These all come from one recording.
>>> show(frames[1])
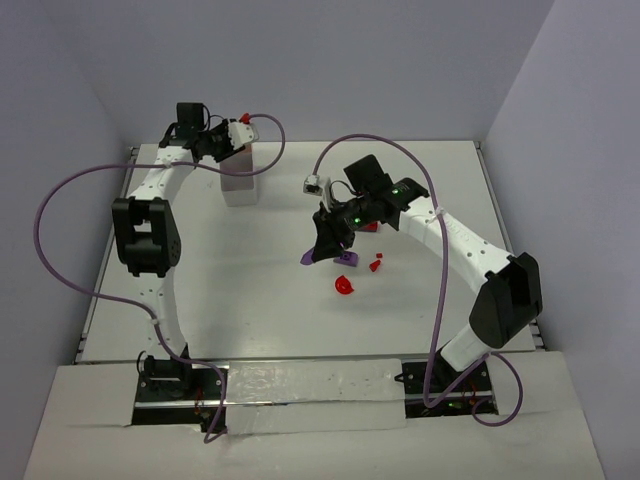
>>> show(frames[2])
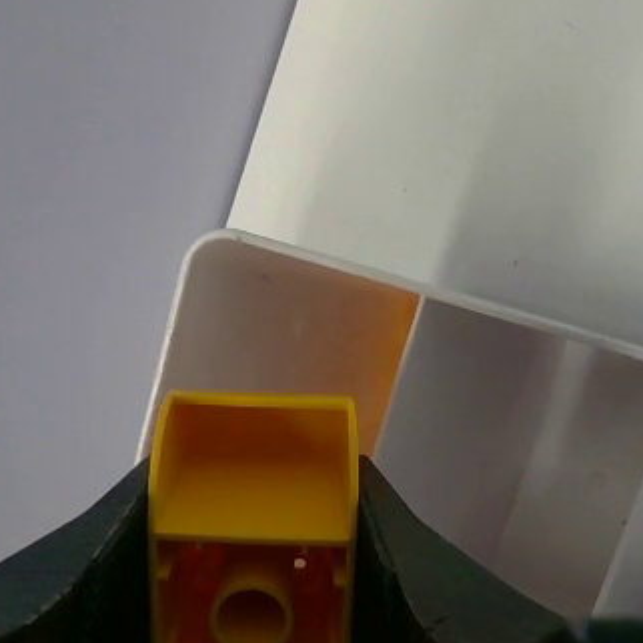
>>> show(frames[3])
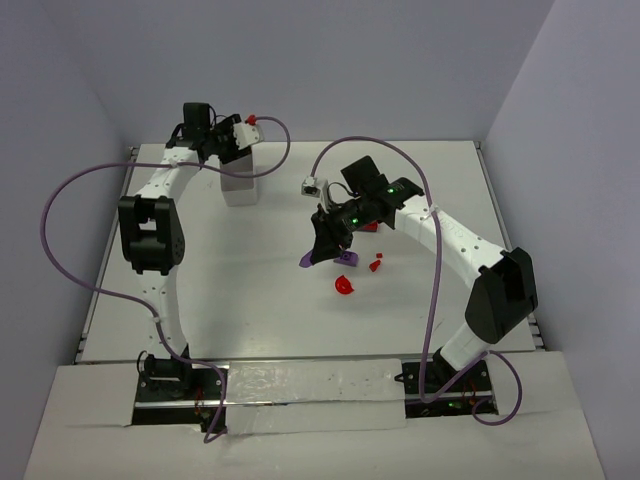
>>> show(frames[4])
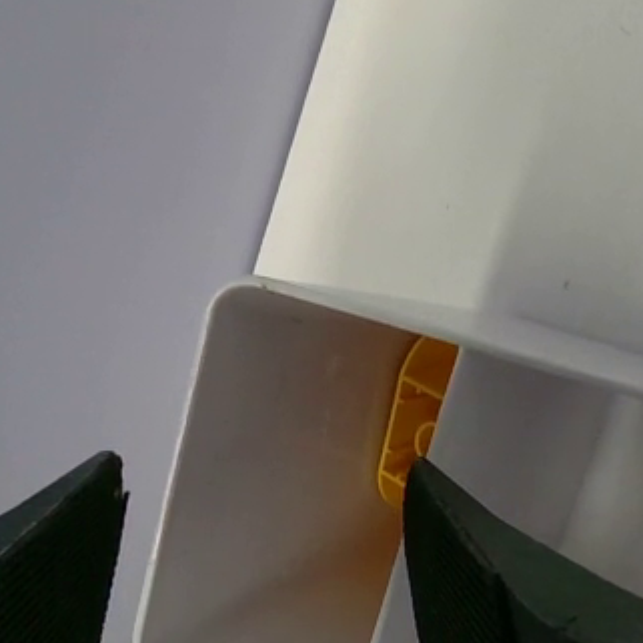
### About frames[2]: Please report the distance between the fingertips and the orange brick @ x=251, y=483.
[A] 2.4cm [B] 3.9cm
A

